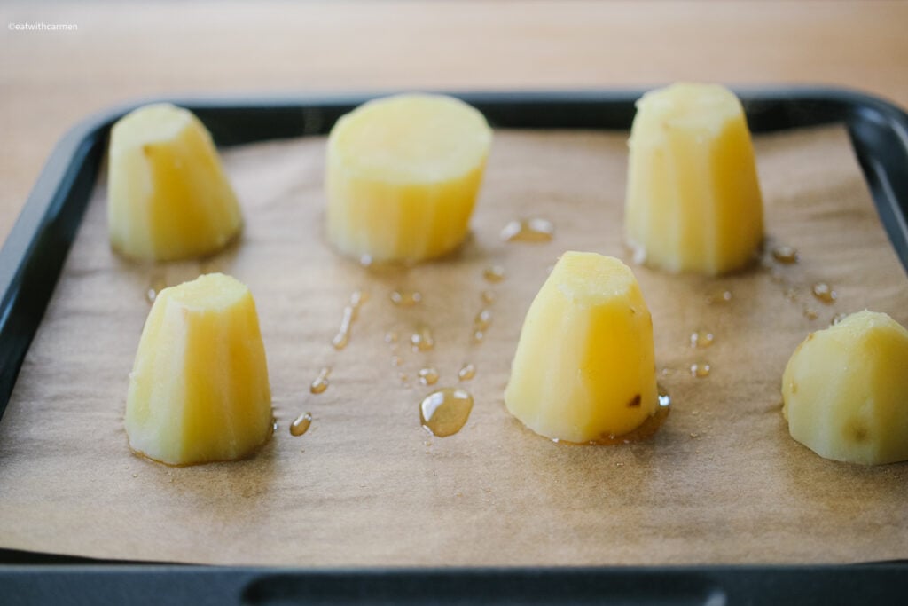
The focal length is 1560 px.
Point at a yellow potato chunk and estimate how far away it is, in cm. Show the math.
Location: (199, 375)
Opposite edges: (188, 464), (214, 273)
Size in the image = √((214 - 188)² + (464 - 273)²) = 193 px
Real size ≈ 5.6 cm
Distance from the camera = focal length × real size / size in the image = 1560 × 5.6 / 193 = 45.3 cm
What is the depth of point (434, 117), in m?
0.556
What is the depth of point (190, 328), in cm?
44.7
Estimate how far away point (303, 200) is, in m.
0.573
